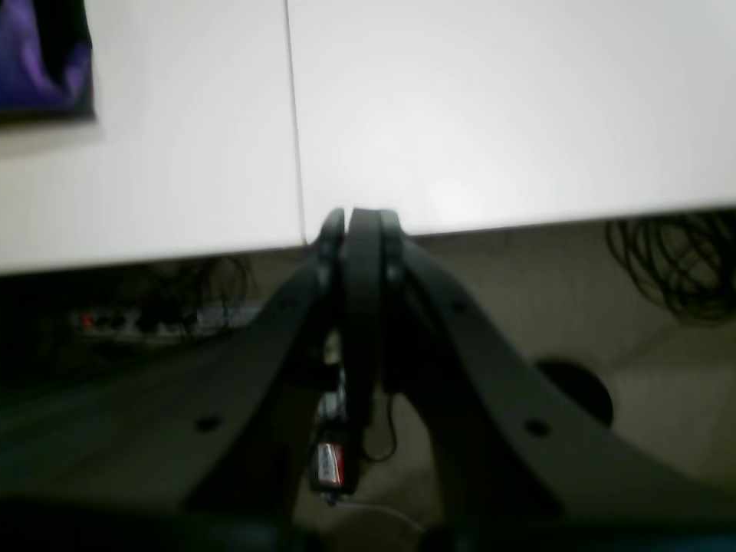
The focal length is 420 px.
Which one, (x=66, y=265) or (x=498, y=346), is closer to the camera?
(x=498, y=346)

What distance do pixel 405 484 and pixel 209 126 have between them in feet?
2.887

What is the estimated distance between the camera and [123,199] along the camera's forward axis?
18.6cm

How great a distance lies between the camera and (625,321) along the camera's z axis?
83.1cm

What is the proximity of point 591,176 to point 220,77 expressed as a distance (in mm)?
156

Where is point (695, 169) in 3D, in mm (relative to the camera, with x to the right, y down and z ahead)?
(122, -40, 155)

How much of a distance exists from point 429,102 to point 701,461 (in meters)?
1.009

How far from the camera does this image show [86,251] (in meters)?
0.189

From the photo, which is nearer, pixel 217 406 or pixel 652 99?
pixel 217 406

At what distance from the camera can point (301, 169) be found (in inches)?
6.89

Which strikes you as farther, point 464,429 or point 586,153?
point 586,153

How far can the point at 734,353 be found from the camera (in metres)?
0.811

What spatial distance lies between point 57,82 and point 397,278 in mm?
174

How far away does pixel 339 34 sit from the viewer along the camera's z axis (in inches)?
6.77

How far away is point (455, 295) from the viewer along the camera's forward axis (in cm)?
8.6

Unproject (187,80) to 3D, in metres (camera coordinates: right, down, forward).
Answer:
(-0.078, -0.084, 0.181)

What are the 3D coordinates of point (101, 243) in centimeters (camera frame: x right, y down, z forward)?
(-11.9, -1.5, 18.8)

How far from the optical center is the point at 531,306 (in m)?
0.848

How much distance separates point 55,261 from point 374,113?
0.520 ft

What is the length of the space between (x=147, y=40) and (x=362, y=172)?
11.3 cm

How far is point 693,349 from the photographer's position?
82.0 cm
